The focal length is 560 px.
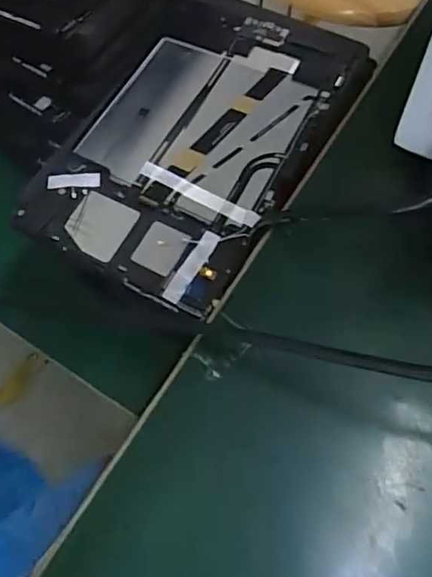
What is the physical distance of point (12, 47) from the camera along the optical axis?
385 mm

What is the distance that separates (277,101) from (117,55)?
12.8cm

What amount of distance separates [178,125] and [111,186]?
0.068 meters

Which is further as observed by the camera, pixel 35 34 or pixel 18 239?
pixel 18 239

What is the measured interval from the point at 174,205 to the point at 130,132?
7.2 centimetres

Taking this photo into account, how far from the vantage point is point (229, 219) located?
1.173 ft

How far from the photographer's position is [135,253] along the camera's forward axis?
350 mm

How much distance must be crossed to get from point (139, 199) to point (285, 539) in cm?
42.2

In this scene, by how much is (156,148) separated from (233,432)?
1.187 ft

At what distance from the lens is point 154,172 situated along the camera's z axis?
37.1 cm

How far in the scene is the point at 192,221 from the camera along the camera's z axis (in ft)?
1.172

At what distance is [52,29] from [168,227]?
6.08 inches

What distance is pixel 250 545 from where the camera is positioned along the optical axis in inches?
24.30

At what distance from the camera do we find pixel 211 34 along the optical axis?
16.49 inches

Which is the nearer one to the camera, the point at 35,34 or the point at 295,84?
the point at 35,34

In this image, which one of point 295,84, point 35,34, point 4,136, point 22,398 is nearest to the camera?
point 35,34

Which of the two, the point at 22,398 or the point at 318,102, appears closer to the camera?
the point at 318,102

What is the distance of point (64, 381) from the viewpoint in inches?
38.91

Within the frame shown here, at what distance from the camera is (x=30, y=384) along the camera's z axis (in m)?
0.983

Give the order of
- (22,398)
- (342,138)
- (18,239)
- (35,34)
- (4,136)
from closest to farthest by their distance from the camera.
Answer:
(342,138)
(35,34)
(4,136)
(18,239)
(22,398)

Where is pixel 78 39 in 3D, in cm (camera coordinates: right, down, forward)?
(-9.4, -17.0, 35.6)

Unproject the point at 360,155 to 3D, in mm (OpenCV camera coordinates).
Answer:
(80, -75, 311)

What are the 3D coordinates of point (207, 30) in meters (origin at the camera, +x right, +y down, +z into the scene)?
(-0.006, -0.206, 0.421)
